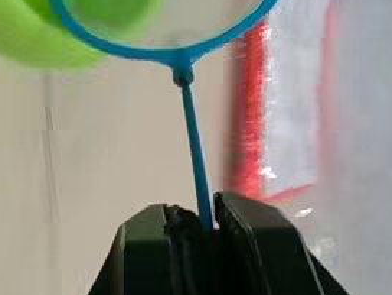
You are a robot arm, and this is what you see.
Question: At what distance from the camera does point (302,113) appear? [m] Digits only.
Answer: 0.561

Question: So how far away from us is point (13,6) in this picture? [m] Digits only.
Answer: 0.172

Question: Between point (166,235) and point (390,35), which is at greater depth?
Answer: point (390,35)

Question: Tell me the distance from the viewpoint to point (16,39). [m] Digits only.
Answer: 0.181

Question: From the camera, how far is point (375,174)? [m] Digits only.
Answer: 0.624

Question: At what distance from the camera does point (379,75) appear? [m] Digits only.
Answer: 0.615

